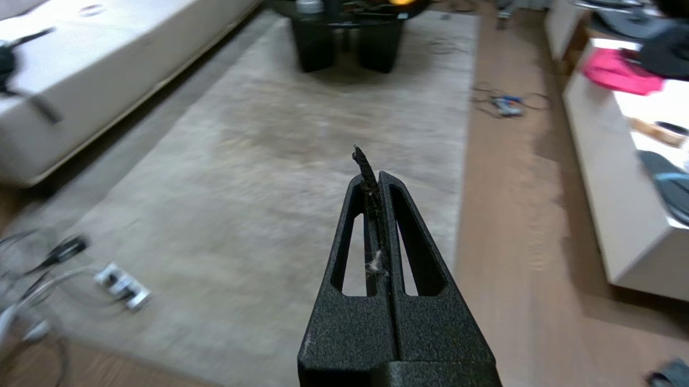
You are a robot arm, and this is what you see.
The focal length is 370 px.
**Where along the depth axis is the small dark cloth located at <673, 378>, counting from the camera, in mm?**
996 mm

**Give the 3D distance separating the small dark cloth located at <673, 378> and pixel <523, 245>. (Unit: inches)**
21.7 in

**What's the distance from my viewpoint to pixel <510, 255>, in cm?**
135.6 cm

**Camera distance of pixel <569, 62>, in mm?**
1976 mm

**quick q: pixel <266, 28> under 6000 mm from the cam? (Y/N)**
Y

